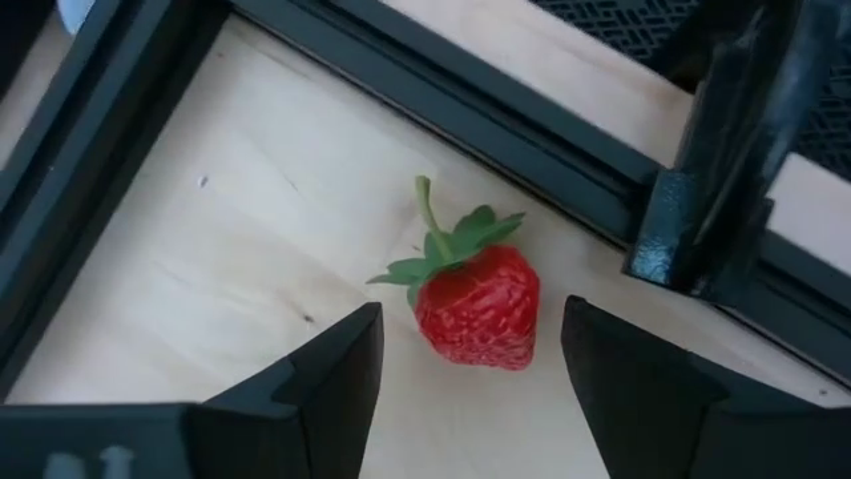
How far is the fingertip position from the red strawberry at (480, 305) (inches)? Tell me briefly.
Answer:
About 0.5 inches from the red strawberry at (480, 305).
